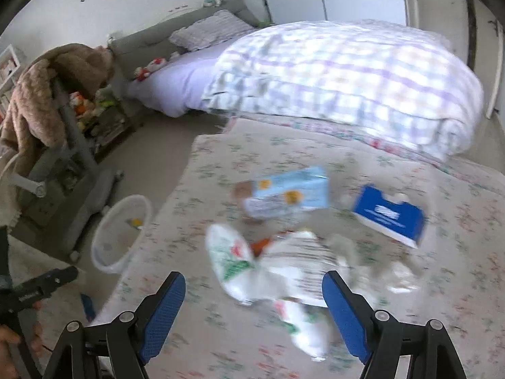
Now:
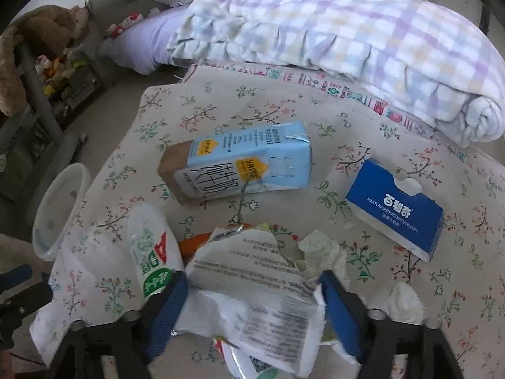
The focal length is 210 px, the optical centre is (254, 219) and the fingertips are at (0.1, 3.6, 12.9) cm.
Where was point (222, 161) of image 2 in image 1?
[275, 193]
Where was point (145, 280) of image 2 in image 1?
[225, 271]
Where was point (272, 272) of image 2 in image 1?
[316, 252]
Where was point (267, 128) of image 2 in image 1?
[300, 171]
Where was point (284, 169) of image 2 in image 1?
[313, 196]
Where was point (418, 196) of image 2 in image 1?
[404, 204]
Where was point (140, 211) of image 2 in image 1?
[215, 228]
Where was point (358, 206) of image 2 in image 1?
[362, 216]
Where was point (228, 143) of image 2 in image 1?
[277, 182]
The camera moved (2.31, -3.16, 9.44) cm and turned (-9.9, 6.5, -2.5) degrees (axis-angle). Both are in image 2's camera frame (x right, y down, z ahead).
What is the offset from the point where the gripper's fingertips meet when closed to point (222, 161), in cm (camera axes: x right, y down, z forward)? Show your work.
Match in image 1: (275, 193)
Lens distortion: too large to triangulate
Depth by eye: about 14.5 cm
Right of the camera = (x - centre x) * depth / focal length = (222 - 254) * 14.5 / 210 = -2.2 cm
Down from the camera = (y - centre y) * depth / focal length = (161 - 219) * 14.5 / 210 = -4.0 cm
Offset = (right, down, depth) - fingertips = (-2.2, -4.0, 14.5) - (0.1, 3.6, 12.9) = (-2.3, -7.6, 1.6) cm
Between the fingers? no
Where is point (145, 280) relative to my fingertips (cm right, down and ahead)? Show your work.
Match in image 1: (225, 271)
Lens distortion: too large to triangulate
Depth by eye: about 14.5 cm
Right of the camera: about -8.7 cm
Down from the camera: about 4.9 cm
Offset = (right, down, depth) - fingertips = (-8.7, 4.9, 14.5) - (0.1, 3.6, 12.9) = (-8.8, 1.3, 1.6) cm
Between the fingers? no
